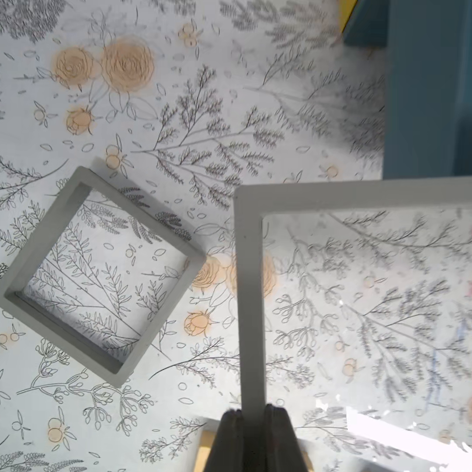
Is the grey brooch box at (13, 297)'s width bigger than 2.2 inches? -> Yes
